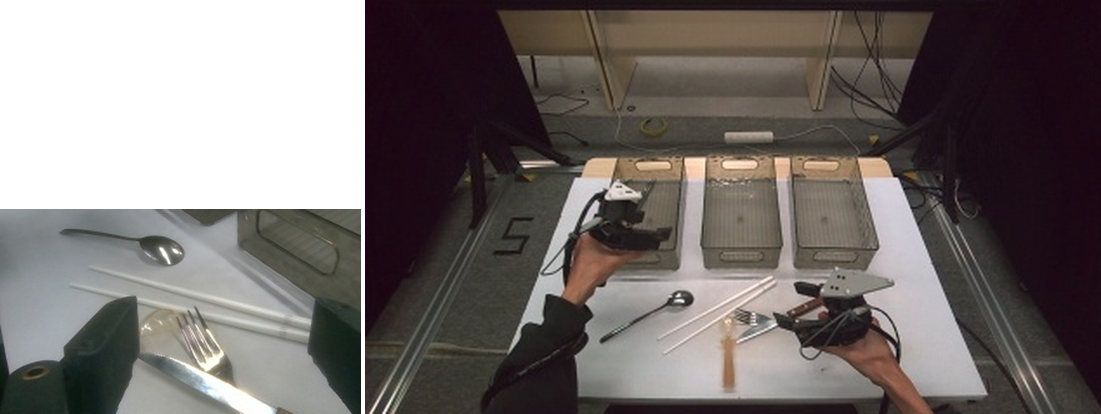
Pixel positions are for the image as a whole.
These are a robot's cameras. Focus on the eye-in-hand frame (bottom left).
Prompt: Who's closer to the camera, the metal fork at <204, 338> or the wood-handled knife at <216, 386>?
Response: The wood-handled knife, I think.

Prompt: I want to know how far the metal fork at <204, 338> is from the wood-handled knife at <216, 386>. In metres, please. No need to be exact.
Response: I get 0.05 metres.

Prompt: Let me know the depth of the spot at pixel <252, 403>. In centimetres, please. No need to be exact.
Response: Somewhere near 18 centimetres.

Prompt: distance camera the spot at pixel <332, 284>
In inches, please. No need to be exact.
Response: Roughly 8 inches.

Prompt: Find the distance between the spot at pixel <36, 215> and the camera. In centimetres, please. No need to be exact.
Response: Maybe 40 centimetres.

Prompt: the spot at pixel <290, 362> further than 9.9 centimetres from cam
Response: Yes

